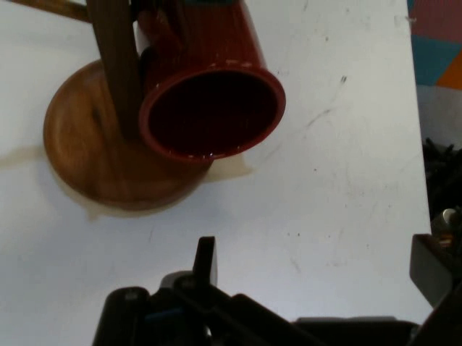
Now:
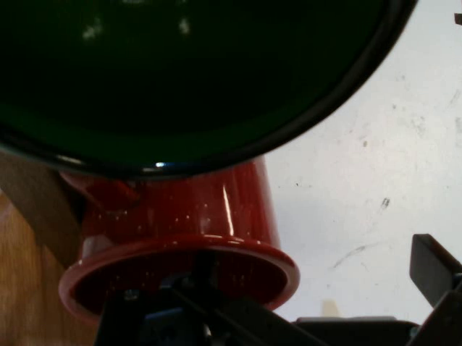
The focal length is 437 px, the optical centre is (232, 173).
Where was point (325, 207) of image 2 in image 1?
[300, 86]
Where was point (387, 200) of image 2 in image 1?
[344, 77]
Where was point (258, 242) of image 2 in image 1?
[260, 67]
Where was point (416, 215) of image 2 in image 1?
[366, 86]
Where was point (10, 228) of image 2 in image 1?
[73, 113]
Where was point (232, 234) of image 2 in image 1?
[244, 62]
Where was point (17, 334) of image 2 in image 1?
[94, 179]
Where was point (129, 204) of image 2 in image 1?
[179, 53]
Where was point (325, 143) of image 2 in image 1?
[297, 41]
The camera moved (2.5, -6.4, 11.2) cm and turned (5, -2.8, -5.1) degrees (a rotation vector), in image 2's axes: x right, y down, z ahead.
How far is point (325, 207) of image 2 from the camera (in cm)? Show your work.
Match in image 1: (300, 86)
Lens distortion: small
Corrected for the turn = (300, 86) rotated by (-5, 2.8, 5.1) degrees = (327, 132)
Parallax in y = 132 - 207 = -75 px
Pixels from centre = 132 - 173 = -41 px
Depth = (focal length · move down - pixels from centre · move ahead) / parallax = (437 · (-6.4) - (-41) · 11.2) / (-75) = (-2796.8 - (-459.2)) / (-75) = -2337.6 / (-75) = 31.2 cm
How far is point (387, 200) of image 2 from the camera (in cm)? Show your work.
Match in image 1: (344, 77)
Lens distortion: small
Corrected for the turn = (344, 77) rotated by (-5, 2.8, 5.1) degrees = (372, 126)
Parallax in y = 126 - 200 = -74 px
Pixels from centre = 126 - 173 = -47 px
Depth = (focal length · move down - pixels from centre · move ahead) / parallax = (437 · (-6.4) - (-47) · 11.2) / (-74) = (-2796.8 - (-526.4)) / (-74) = -2270.4 / (-74) = 30.7 cm
